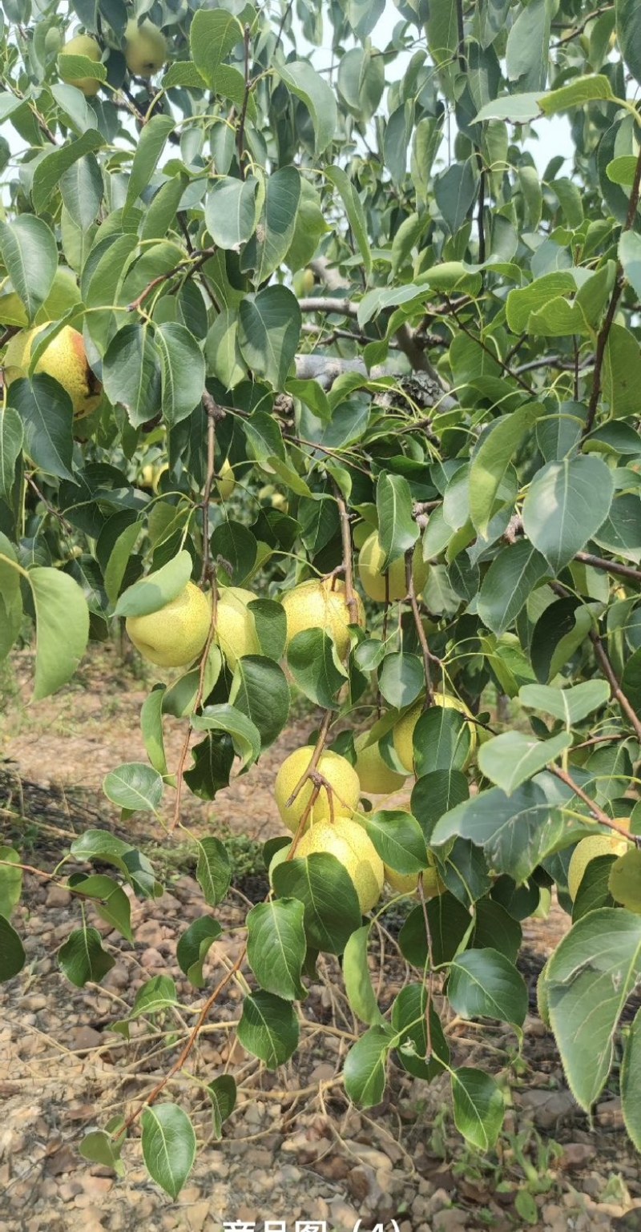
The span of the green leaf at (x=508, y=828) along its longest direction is 9.2cm.
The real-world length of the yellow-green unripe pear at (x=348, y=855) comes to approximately 7.9cm.
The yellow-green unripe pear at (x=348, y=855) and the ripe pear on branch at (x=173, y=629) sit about 23.5cm from each other.
